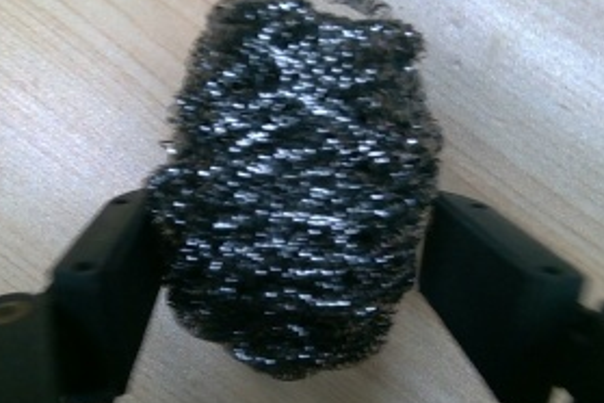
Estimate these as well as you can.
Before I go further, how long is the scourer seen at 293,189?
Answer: Around 5.3 cm long.
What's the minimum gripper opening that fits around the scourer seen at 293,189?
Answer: Just about 3.7 cm.
